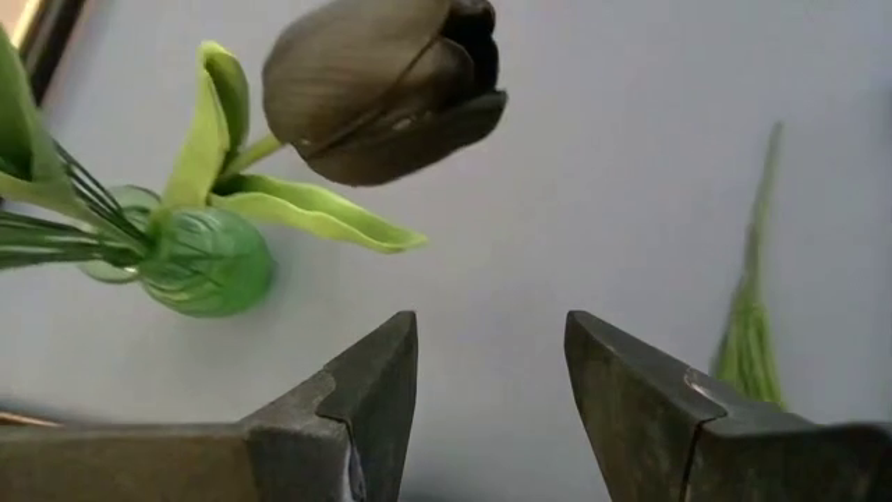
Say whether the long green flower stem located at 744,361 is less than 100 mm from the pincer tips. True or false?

False

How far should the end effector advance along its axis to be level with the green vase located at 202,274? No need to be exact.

For the fingertips to be even with the green vase located at 202,274, the arm must advance 0.15 m.

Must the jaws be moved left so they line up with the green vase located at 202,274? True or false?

True

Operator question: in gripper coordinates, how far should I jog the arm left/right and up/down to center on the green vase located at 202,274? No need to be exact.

The in-plane displacement from the gripper axis to the green vase located at 202,274 amounts to 0.16 m left and 0.05 m down.

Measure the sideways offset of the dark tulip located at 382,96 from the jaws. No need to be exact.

Laterally, the dark tulip located at 382,96 lies away from the gripper tips by 0.02 m left.

